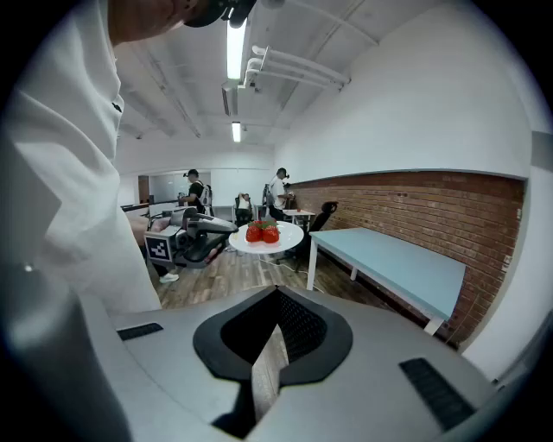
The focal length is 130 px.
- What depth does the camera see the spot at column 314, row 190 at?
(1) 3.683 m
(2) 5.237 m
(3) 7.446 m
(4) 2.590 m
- (4)
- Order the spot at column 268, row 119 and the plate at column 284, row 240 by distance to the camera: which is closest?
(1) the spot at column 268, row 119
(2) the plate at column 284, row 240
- (2)
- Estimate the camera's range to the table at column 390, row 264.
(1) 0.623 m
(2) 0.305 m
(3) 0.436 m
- (1)
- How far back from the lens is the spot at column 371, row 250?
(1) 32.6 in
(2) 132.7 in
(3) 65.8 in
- (1)
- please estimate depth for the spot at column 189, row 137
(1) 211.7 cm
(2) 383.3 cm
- (2)
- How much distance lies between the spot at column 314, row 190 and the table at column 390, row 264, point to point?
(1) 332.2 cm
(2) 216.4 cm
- (2)
